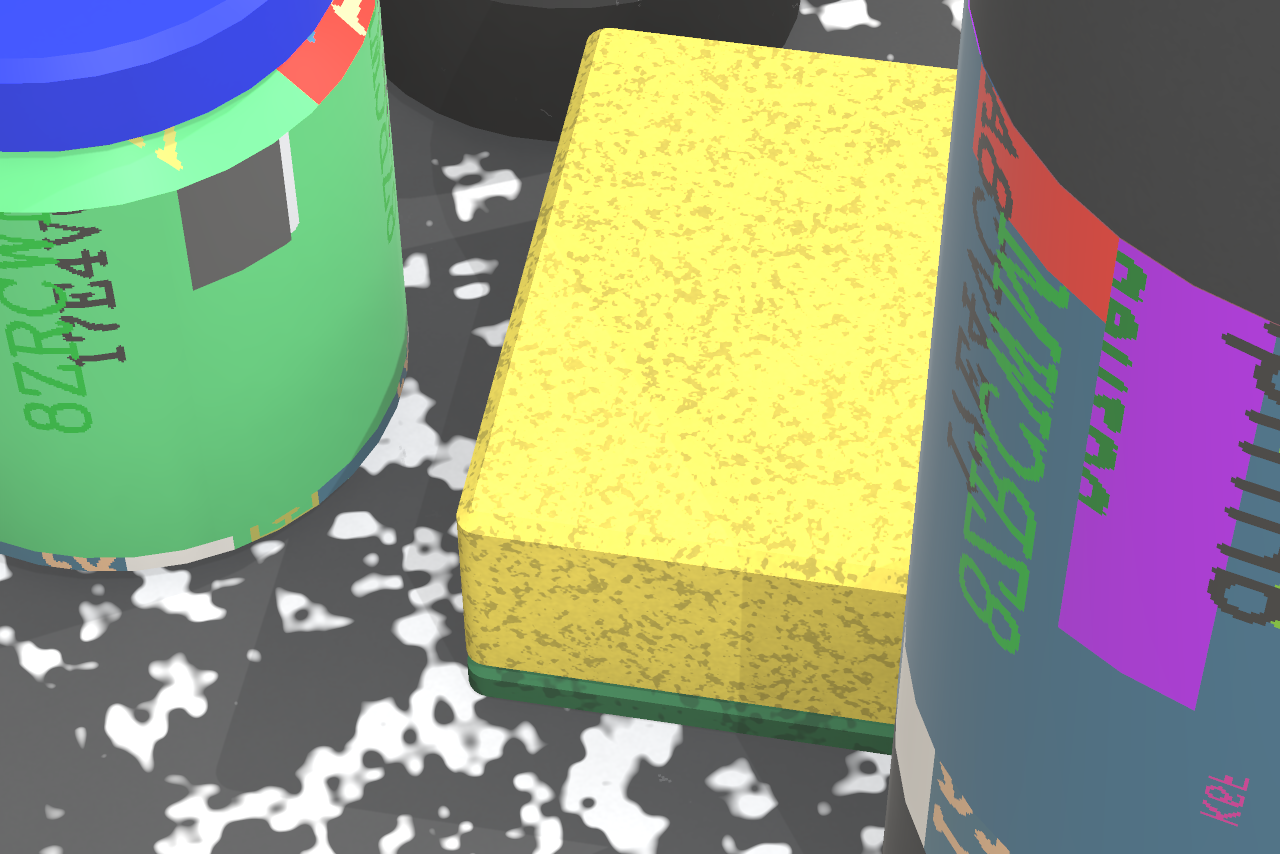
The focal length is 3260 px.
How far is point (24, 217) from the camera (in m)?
0.383
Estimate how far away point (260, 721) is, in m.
0.427
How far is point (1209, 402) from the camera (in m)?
0.274
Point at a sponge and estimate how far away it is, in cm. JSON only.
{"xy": [714, 395], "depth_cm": 41.4}
